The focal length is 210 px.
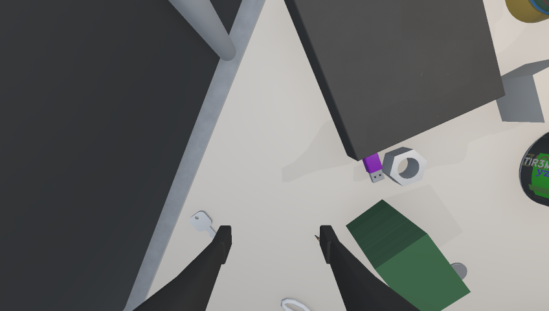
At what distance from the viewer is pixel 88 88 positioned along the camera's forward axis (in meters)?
0.399

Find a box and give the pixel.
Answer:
[397,65]

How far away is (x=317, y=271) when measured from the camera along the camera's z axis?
0.774 ft

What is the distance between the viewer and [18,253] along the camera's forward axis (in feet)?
1.335

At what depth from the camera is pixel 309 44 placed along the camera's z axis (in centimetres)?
16.9

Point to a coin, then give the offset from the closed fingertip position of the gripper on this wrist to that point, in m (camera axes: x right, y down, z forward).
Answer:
[459, 269], offset (0.212, 0.076, 0.093)

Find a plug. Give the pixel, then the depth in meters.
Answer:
[373, 168], 0.203 meters

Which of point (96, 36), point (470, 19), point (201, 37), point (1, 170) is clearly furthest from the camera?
point (201, 37)

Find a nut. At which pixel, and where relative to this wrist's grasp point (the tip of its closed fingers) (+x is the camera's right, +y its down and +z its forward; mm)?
(411, 169), offset (137, -41, 64)

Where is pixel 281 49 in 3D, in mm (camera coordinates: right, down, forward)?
(6, -98, 190)

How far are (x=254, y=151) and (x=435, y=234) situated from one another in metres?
0.221

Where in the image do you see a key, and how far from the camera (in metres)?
(202, 223), 0.220 metres

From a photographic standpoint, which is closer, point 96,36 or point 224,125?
point 224,125

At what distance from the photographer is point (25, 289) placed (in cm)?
46.4

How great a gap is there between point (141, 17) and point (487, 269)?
28.39 inches

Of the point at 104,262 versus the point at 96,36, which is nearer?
the point at 96,36

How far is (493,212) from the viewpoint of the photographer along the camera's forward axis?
224 mm

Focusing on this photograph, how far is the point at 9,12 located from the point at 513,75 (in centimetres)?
55.6

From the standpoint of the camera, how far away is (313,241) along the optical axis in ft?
0.751

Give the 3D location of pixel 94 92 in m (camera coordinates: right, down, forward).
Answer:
(-0.365, -0.127, 0.417)

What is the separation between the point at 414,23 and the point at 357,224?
0.186m

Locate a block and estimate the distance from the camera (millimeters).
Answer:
(406,258), 160 millimeters

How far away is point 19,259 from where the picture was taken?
414 millimetres
